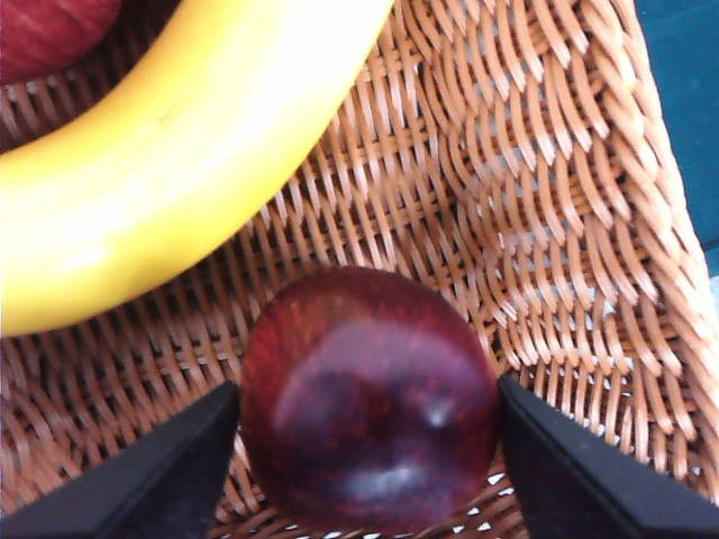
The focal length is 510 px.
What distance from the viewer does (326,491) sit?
9.6cm

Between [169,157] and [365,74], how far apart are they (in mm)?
74

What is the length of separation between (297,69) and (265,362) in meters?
0.062

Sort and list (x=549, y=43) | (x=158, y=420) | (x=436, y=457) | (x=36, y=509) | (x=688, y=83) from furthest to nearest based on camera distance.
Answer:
(x=688, y=83) > (x=158, y=420) > (x=549, y=43) > (x=436, y=457) > (x=36, y=509)

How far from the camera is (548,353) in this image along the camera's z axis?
0.153 m

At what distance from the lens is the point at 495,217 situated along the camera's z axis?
0.153 meters

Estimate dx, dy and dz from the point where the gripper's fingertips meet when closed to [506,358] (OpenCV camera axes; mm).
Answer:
(44, -1, 44)

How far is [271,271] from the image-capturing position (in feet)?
0.507

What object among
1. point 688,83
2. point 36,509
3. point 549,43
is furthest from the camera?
point 688,83

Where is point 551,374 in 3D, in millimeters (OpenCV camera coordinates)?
(55, 32, 154)

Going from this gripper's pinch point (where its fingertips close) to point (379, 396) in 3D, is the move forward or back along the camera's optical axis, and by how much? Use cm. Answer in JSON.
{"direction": "back", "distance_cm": 2.6}

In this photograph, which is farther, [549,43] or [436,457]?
[549,43]

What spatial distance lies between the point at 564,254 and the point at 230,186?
9.0 cm

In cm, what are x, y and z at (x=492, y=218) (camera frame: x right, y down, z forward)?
(3.8, -1.6, 15.5)

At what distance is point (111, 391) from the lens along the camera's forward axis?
0.146 m

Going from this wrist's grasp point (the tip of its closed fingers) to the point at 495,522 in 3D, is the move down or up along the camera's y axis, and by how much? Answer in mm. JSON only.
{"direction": "down", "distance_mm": 37}

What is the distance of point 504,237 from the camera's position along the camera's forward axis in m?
0.153

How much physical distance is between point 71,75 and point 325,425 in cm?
12.1

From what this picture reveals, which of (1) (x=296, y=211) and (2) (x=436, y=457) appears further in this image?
(1) (x=296, y=211)

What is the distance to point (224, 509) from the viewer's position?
15.5cm

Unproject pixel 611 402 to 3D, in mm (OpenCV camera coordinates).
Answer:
(65, 36, 138)

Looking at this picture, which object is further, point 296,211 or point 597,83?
point 296,211

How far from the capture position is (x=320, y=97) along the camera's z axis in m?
0.113

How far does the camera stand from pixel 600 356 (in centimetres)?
13.9

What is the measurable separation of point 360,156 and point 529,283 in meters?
0.064

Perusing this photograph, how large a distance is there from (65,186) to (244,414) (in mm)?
58

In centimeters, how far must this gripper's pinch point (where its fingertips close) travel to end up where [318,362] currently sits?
2.8
